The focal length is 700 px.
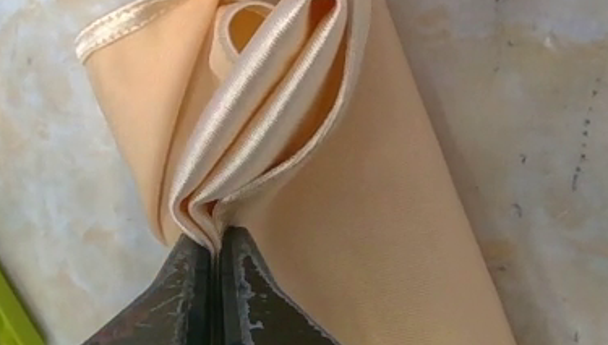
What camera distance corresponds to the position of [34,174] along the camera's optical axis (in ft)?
0.929

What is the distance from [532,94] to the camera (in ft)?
0.509

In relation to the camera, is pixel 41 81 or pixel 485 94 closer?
pixel 485 94

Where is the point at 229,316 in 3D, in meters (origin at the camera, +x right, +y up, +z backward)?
(-0.010, -0.020, -0.097)

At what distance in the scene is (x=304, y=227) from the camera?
0.164 meters

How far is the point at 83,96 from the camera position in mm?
252

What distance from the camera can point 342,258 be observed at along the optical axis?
163 mm

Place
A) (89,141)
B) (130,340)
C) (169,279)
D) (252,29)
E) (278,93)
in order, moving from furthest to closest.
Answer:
(89,141)
(252,29)
(278,93)
(169,279)
(130,340)

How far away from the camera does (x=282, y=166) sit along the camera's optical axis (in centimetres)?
14.5

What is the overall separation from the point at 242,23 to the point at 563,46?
2.82 inches

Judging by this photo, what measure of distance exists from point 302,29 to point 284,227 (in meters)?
0.046

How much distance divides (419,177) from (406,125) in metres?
0.012

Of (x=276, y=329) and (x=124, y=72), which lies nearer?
(x=276, y=329)

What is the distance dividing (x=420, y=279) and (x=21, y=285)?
8.42 inches

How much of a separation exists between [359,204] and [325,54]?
3.9 cm

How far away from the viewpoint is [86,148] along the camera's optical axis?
0.257 m

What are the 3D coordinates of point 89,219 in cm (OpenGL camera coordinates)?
(-8.3, -1.8, -26.5)

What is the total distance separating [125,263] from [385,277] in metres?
0.127

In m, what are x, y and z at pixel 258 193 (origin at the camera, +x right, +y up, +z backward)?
(-0.010, -0.004, -0.145)

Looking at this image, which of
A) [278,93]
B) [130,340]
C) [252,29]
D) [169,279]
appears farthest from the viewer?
[252,29]

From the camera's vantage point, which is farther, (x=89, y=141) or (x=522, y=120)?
(x=89, y=141)

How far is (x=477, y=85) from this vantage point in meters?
0.162

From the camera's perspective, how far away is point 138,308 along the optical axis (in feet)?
0.320
